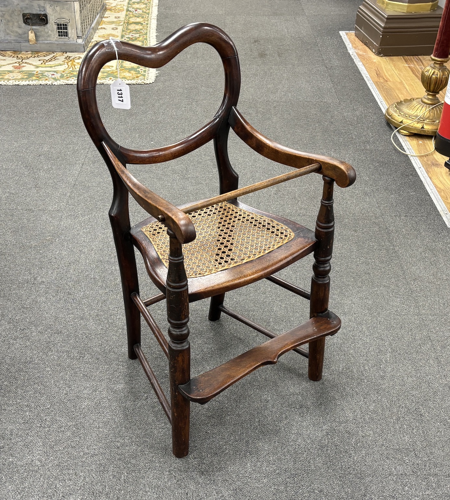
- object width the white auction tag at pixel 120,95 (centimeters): 4
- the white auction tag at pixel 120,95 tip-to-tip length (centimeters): 6
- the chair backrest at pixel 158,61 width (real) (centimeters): 29
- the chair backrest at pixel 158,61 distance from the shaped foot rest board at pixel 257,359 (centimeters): 58
